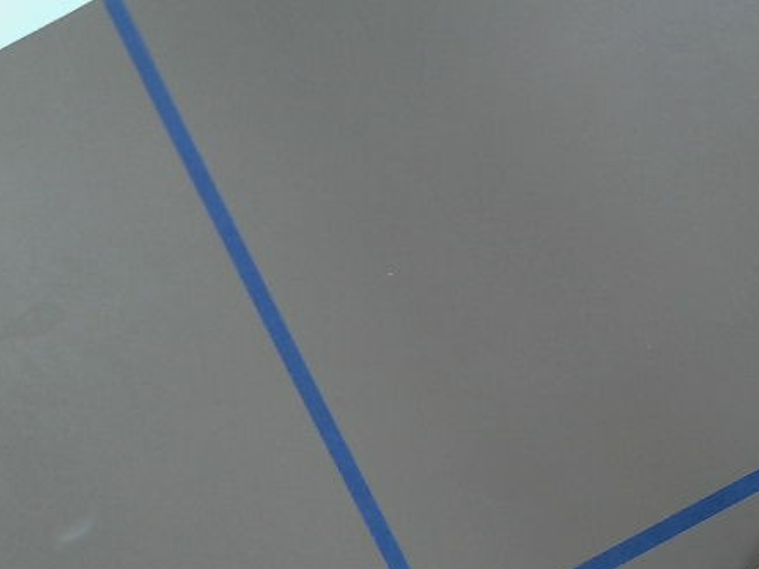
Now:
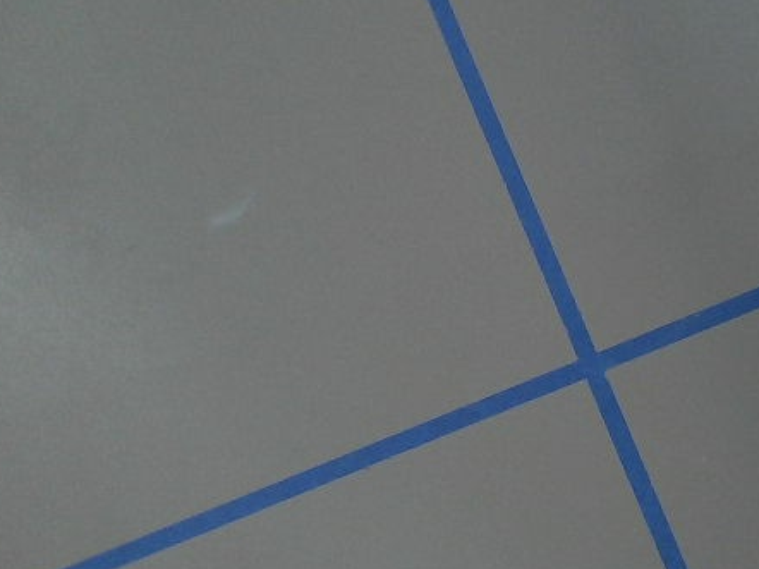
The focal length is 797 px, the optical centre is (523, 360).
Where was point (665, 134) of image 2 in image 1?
[493, 413]
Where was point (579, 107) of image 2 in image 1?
[408, 393]
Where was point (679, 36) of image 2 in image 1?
[498, 315]
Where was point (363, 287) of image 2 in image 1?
out of view
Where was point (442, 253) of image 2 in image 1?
[286, 551]
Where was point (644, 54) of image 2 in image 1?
[466, 335]
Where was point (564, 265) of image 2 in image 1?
[405, 552]
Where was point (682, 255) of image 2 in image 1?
[519, 532]
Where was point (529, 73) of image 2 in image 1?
[356, 363]
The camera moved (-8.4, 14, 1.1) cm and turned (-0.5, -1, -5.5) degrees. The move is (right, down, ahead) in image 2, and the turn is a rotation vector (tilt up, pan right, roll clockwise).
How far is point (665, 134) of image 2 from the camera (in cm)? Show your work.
Same point in image 1: (493, 413)
Lens distortion: small
Without the rotation = (493, 413) rotated by (0.5, 1, 5.5) degrees = (502, 404)
Parallax in y = 404 - 134 = 270 px
Pixels from centre = 404 - 360 = 44 px
Depth = (focal length · move down - pixels from centre · move ahead) / parallax = (797 · 14 - 44 · 1.1) / 270 = (11158 - 48.4) / 270 = 11109.6 / 270 = 41.1 cm
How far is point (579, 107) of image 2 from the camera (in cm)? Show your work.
Same point in image 1: (408, 393)
Lens distortion: small
Without the rotation = (408, 393) rotated by (0.5, 1, 5.5) degrees = (420, 375)
Parallax in y = 375 - 107 = 268 px
Pixels from centre = 375 - 360 = 15 px
Depth = (focal length · move down - pixels from centre · move ahead) / parallax = (797 · 14 - 15 · 1.1) / 268 = (11158 - 16.5) / 268 = 11141.5 / 268 = 41.6 cm
